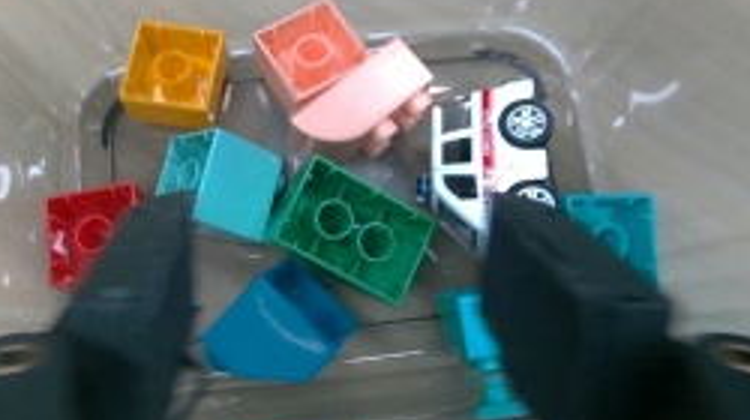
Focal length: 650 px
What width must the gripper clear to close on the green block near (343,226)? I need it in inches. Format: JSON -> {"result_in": 1.2}
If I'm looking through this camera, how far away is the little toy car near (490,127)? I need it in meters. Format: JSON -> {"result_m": 0.209}
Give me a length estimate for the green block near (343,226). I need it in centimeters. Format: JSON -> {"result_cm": 4.9}
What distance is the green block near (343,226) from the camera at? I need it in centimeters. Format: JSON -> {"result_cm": 21.1}
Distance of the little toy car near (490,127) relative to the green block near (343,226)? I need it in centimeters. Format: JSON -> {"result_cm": 5.7}
